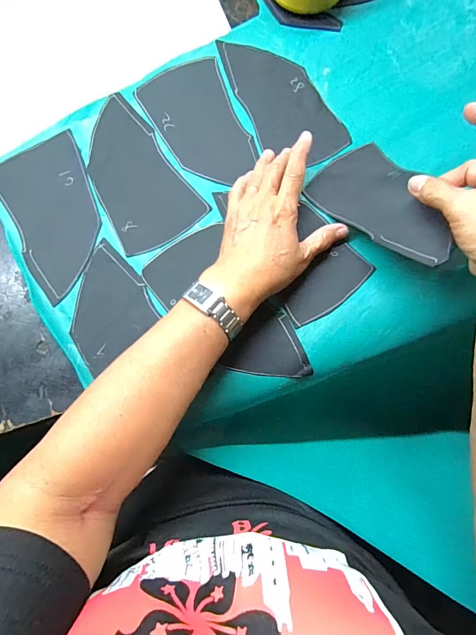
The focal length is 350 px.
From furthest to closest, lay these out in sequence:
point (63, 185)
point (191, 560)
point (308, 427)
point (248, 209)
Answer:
point (308, 427), point (63, 185), point (248, 209), point (191, 560)

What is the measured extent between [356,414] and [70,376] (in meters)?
0.350

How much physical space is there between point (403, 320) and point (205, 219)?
0.222m

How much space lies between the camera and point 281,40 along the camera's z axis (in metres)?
0.397

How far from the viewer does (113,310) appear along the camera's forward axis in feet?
1.146

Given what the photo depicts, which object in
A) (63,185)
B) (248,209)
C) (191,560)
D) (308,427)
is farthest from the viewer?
(308,427)

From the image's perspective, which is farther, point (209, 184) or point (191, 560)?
point (209, 184)

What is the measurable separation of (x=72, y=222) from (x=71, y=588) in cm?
30.3

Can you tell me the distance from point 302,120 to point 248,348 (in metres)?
0.256

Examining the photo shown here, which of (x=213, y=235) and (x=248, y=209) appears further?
(x=213, y=235)

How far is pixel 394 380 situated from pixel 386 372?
0.61 inches

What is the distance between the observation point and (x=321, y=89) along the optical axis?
0.390 m

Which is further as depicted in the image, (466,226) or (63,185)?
(63,185)

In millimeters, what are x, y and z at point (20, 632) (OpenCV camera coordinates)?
(-105, 152, 171)

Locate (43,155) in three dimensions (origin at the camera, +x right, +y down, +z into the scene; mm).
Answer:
(-203, -169, 369)

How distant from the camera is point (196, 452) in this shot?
39.1 centimetres

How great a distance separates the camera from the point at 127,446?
25.0 cm

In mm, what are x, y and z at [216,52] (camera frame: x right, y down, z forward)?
(-24, -290, 388)

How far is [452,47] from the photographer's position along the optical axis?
15.37 inches

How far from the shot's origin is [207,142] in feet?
1.254

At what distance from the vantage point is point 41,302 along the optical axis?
34.4cm

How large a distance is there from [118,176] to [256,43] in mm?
215

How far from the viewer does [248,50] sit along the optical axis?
39.1 cm
